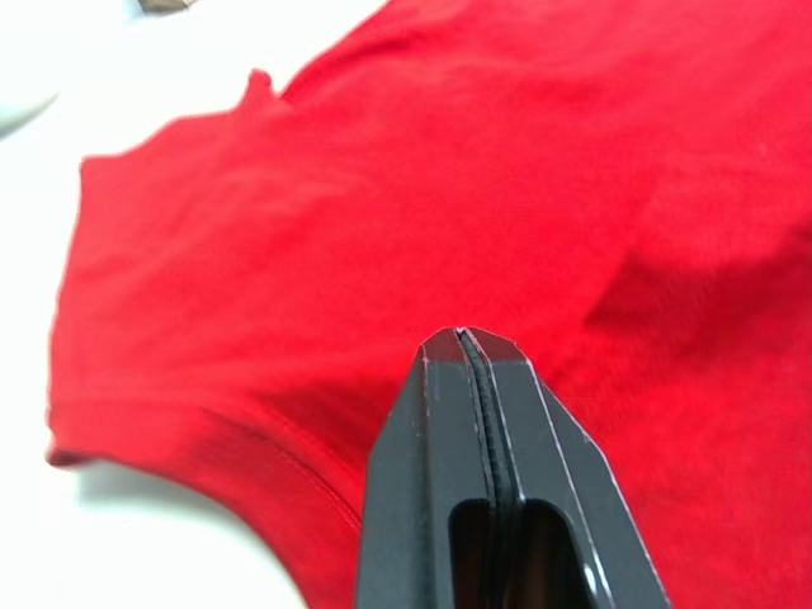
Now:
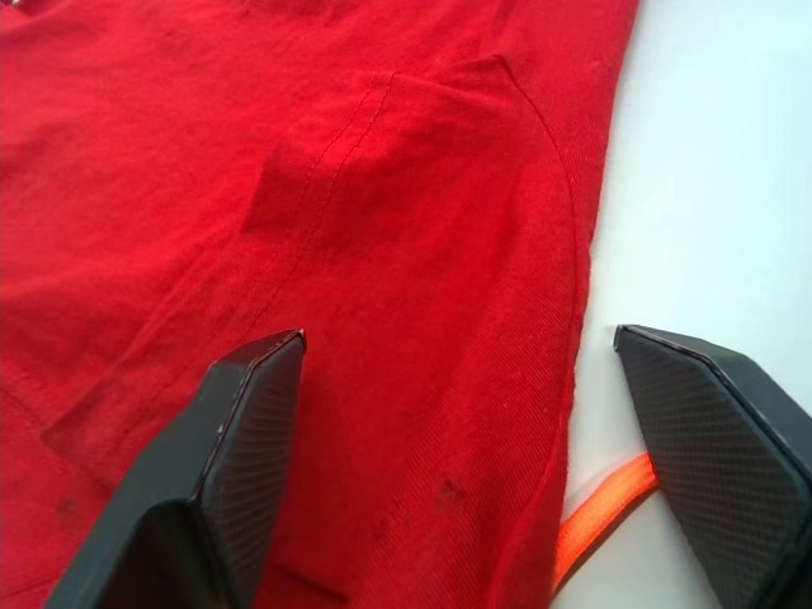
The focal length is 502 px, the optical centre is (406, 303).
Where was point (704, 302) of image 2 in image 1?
out of view
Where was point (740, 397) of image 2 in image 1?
on the gripper
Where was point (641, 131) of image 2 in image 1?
out of view
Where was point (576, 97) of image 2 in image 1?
out of view
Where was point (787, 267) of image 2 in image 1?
out of view
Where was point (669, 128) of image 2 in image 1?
out of view
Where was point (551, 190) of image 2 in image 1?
out of view
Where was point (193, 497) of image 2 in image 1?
on the gripper
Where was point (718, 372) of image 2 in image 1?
on the gripper
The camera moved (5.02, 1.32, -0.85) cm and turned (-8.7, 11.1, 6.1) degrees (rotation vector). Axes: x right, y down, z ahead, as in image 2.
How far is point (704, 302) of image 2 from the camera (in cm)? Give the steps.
In image 1: out of view, so can't triangulate
Estimated depth ≈ 10.9 cm
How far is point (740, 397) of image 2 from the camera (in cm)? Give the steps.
In image 1: it moves with the camera, so can't triangulate
Estimated depth ≈ 6.7 cm
